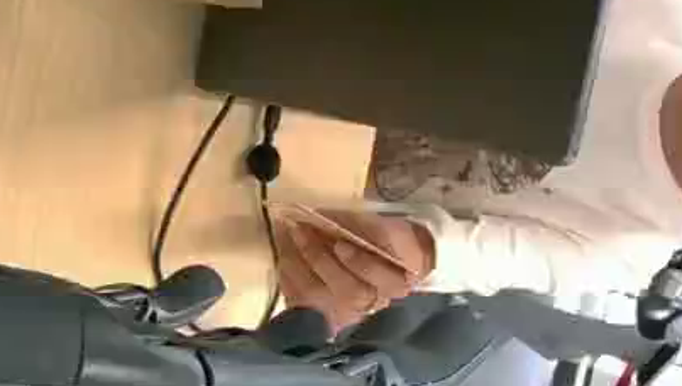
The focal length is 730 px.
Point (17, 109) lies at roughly 31.1 cm from the camera.
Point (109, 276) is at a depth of 39.9 cm.
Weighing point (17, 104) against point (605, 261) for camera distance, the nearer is point (17, 104).
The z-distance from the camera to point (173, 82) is 40.5 cm.
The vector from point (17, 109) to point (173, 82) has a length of 10.8 cm.
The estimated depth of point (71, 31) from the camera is 32.7 cm.
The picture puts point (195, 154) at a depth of 44.3 cm.
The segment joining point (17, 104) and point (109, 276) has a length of 12.3 cm.
